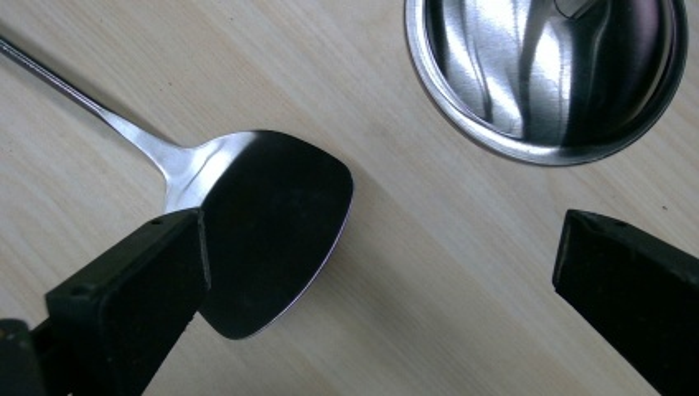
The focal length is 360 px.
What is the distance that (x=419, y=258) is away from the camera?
172 mm

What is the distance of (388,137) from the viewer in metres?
0.174

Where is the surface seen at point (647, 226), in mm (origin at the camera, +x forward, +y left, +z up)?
(180, -151, -14)

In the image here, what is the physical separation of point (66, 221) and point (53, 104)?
55 mm

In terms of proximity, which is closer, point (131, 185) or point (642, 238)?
point (642, 238)

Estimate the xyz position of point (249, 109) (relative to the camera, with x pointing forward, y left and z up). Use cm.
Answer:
(17.1, 4.7, 4.3)

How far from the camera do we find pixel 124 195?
164 mm

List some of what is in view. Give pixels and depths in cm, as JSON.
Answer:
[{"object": "blade", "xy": [272, 223], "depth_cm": 15.1}]

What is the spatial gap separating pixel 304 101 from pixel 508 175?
0.107m

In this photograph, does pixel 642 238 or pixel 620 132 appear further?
pixel 620 132

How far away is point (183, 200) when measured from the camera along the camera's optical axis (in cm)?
16.1

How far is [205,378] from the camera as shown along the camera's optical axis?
162 millimetres

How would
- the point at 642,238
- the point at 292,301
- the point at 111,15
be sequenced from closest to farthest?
1. the point at 642,238
2. the point at 292,301
3. the point at 111,15

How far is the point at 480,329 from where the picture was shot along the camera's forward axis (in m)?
0.172

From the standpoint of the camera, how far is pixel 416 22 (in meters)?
0.175

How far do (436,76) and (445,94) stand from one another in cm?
1.0

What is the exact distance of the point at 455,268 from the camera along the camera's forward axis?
17.3 cm

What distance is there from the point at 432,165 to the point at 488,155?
2.9 centimetres
